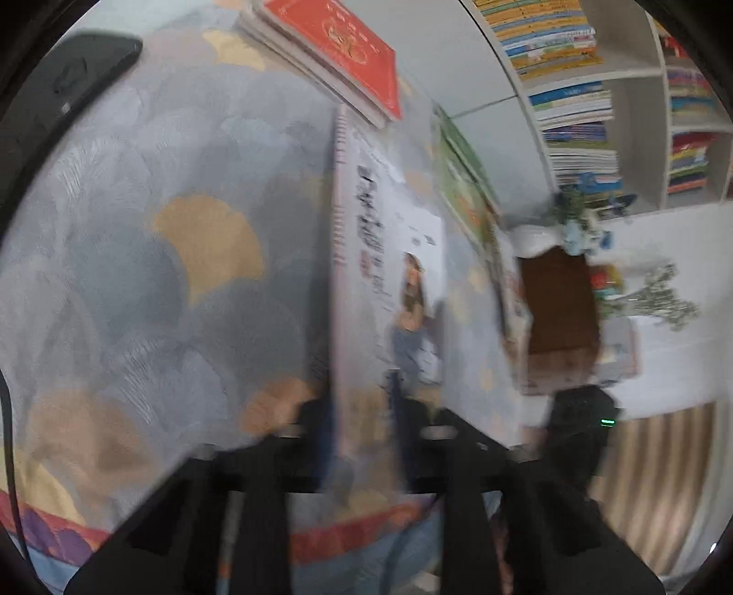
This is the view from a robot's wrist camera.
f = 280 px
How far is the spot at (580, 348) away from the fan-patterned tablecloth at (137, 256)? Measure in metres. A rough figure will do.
That's roughly 0.85 metres.
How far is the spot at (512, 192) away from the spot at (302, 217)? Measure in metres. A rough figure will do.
That's roughly 0.69 metres.
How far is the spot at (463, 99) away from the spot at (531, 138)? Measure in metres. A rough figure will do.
That's roughly 0.18 metres.
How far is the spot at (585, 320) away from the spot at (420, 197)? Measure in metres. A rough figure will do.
That's roughly 0.65 metres.
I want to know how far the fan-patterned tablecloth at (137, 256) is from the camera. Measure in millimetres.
About 82 millimetres.
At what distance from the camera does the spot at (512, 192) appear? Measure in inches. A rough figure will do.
It's about 25 inches away.
